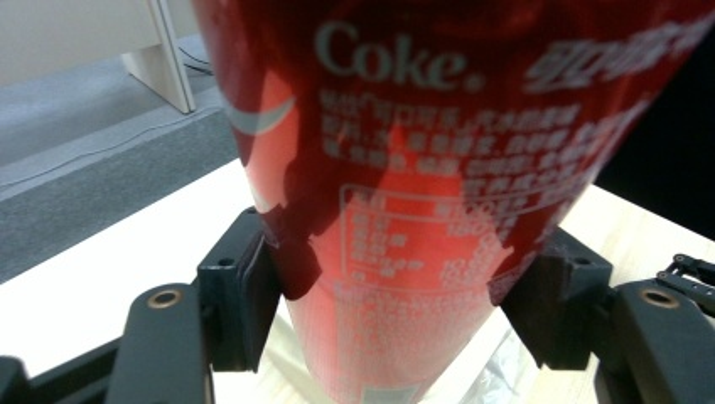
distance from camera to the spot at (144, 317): 60 millimetres
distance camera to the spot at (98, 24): 1266 millimetres
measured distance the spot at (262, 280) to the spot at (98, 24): 1611 millimetres
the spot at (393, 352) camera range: 76 millimetres
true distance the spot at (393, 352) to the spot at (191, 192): 415 millimetres
